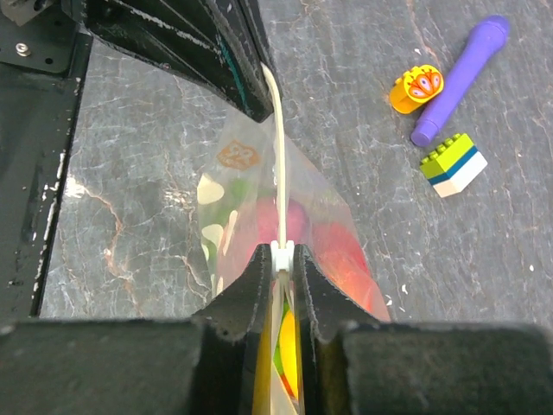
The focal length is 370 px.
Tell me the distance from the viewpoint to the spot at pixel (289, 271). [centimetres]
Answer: ~11.0 centimetres.
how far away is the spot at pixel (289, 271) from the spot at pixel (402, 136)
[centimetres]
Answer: ~39.1 centimetres.
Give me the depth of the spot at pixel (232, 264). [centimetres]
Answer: ~36.0 centimetres.
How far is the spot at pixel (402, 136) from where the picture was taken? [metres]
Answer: ~0.455 metres.
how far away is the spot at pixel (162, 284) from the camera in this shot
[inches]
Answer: ~13.3 inches.
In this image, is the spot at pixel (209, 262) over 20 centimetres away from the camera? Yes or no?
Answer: Yes.
